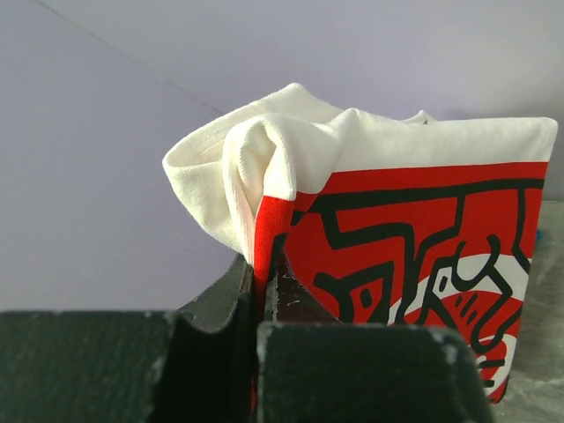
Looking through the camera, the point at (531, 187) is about 203 millimeters away.
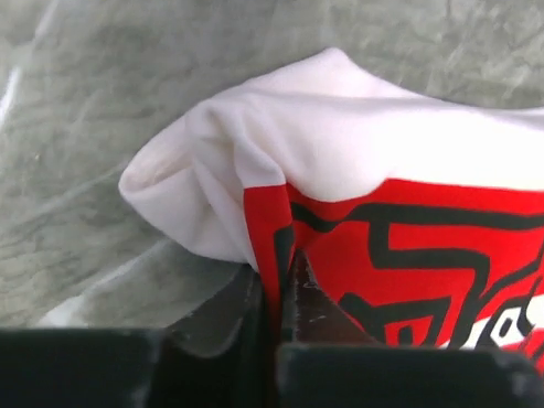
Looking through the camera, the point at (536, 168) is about 169 millimeters away.
